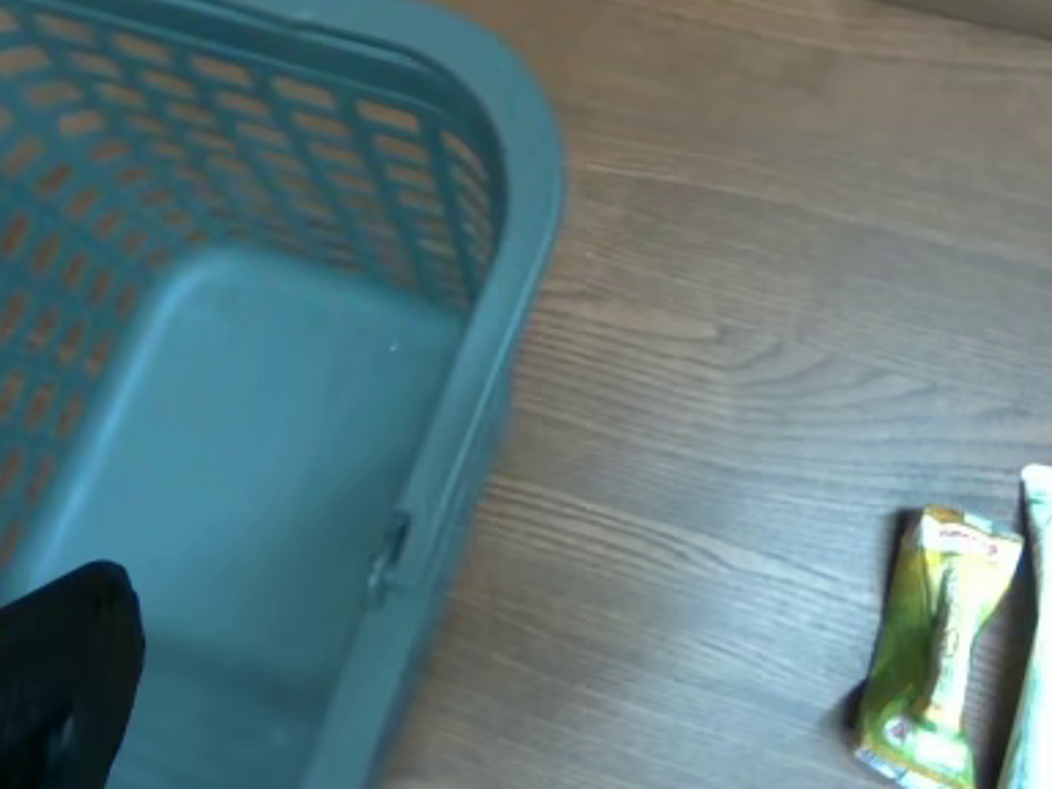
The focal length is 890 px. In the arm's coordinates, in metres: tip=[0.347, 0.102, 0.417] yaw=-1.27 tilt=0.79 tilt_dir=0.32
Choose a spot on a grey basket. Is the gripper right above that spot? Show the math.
Grey basket: pixel (138, 182)
Going straight down, the gripper lands at: (598, 604)
Gap right in the picture: about -0.240 m
Gap up in the picture: about 0.205 m
Picture right, in the arm's axes = (cos(yaw), sin(yaw)) = (cos(-1.27), sin(-1.27)) = (0.296, -0.955)
Picture up, in the arm's axes = (-sin(yaw), cos(yaw)) = (0.955, 0.296)
Move = gap right * picture right + gap up * picture up = -0.240 * (0.296, -0.955) + 0.205 * (0.955, 0.296) = (0.125, 0.290) m
Goal = tip + move = (0.347, 0.102) + (0.125, 0.290) = (0.472, 0.392) m
Distance to move = sqrt(0.125^2 + 0.290^2) = 0.316 m
Lined up (within 0.02 m)? 0.316 >= 0.02, so no
